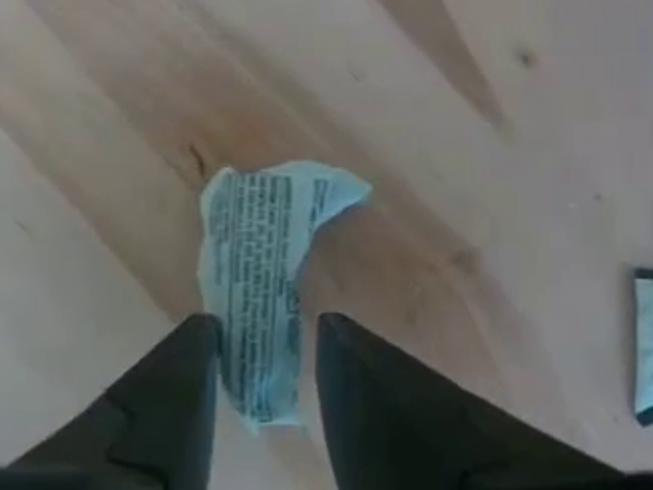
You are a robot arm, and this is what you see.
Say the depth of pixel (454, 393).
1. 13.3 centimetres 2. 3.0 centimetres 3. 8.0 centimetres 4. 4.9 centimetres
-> 3.
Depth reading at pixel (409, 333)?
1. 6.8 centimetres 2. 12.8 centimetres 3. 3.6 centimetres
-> 2.
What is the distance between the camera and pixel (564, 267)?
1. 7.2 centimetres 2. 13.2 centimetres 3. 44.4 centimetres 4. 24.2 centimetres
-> 2.
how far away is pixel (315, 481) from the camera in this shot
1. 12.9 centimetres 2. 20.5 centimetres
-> 1.
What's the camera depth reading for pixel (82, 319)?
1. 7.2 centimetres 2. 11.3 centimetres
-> 2.
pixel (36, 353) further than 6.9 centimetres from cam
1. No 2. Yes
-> 2.
